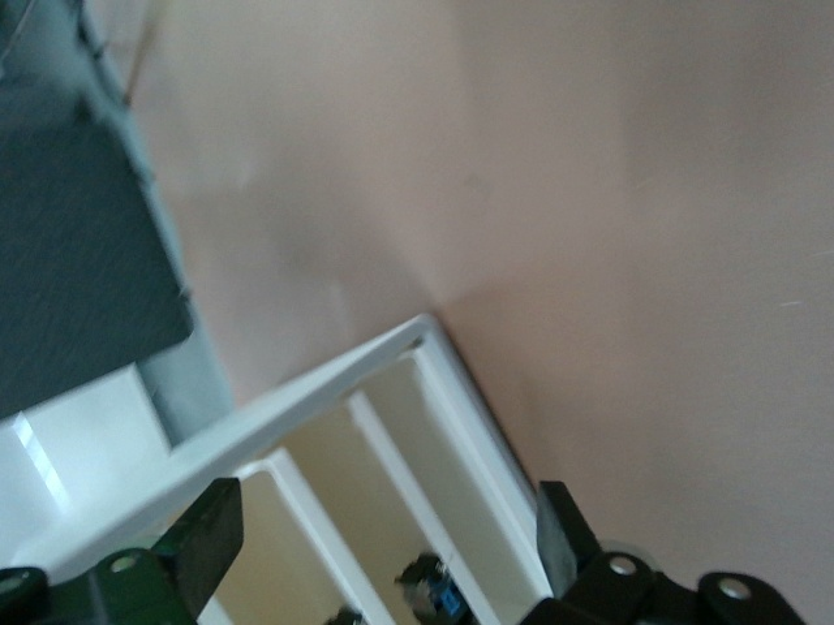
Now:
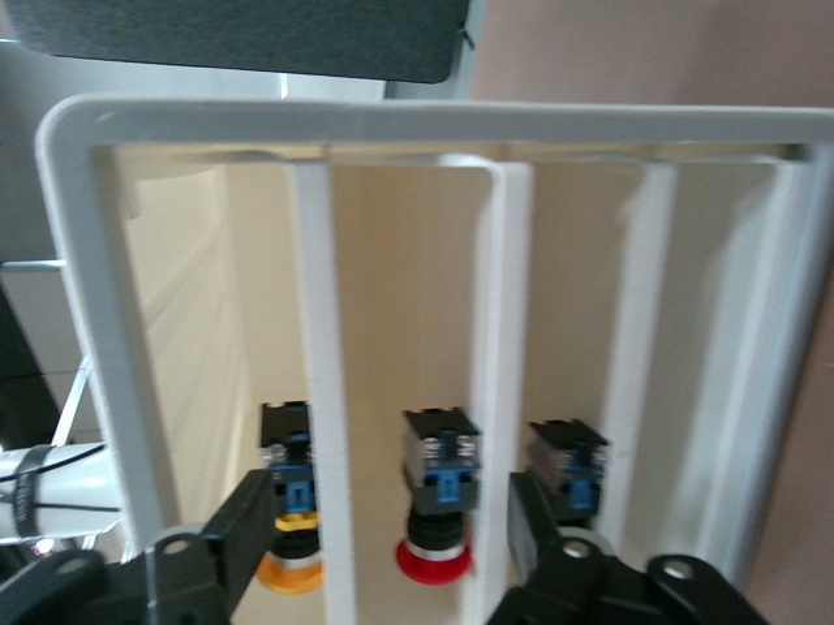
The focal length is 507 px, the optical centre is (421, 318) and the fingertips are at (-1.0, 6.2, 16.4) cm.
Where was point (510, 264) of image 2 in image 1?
[307, 506]
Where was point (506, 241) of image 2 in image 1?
[297, 495]
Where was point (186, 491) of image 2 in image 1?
out of view
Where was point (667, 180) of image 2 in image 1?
[362, 400]
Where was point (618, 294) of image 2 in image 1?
[385, 467]
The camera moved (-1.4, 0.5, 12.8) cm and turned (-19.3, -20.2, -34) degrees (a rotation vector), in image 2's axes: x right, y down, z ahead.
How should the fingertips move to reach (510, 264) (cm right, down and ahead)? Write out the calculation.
Same point in image 1: (307, 506)
Lens distortion: small
Corrected for the turn = (307, 506) rotated by (19.3, 20.2, 34) degrees = (450, 295)
Parallax in x = 450 − 510 = -60 px
Pixels from centre = 450 − 421 = 29 px
Depth = (focal length × move right − pixels from centre × move ahead) / parallax = (507 × (-1.4) − 29 × 12.8) / (-60) = (-709.8 − 371.2) / (-60) = -1081 / (-60) = 18.0 cm
Right of the camera = (x − centre x) × depth / focal length = (510 − 421) × 18.0 / 507 = 3.2 cm
Down from the camera = (y − centre y) × depth / focal length = (264 − 318) × 18.0 / 507 = -1.9 cm
Offset = (right, down, depth) − fingertips = (3.2, -1.9, 18.0) − (-1.0, 6.2, 16.4) = (4.2, -8.1, 1.6) cm
Between the fingers? no
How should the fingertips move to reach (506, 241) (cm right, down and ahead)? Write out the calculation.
Same point in image 1: (297, 495)
Lens distortion: small
Corrected for the turn = (297, 495) rotated by (19.3, 20.2, 34) degrees = (448, 281)
Parallax in x = 448 − 506 = -58 px
Pixels from centre = 448 − 421 = 27 px
Depth = (focal length × move right − pixels from centre × move ahead) / parallax = (507 × (-1.4) − 27 × 12.8) / (-58) = (-709.8 − 345.6) / (-58) = -1055.4 / (-58) = 18.2 cm
Right of the camera = (x − centre x) × depth / focal length = (506 − 421) × 18.2 / 507 = 3.1 cm
Down from the camera = (y − centre y) × depth / focal length = (241 − 318) × 18.2 / 507 = -2.8 cm
Offset = (right, down, depth) − fingertips = (3.1, -2.8, 18.2) − (-1.0, 6.2, 16.4) = (4.1, -9.0, 1.8) cm
Between the fingers? no
